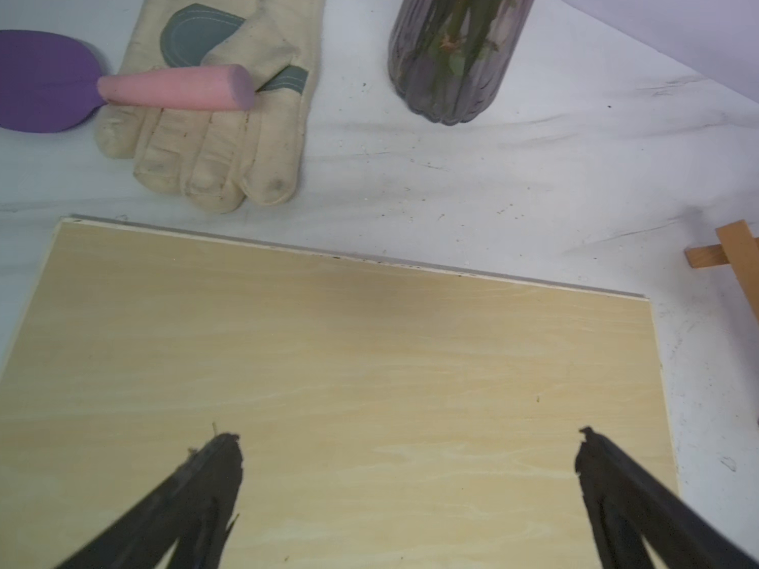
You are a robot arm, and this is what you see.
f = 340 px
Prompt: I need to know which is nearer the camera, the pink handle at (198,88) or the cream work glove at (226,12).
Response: the pink handle

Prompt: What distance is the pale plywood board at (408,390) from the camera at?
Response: around 24.2 cm

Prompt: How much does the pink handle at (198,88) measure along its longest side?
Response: around 10.1 cm

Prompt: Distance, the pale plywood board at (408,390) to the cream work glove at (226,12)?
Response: around 31.4 cm

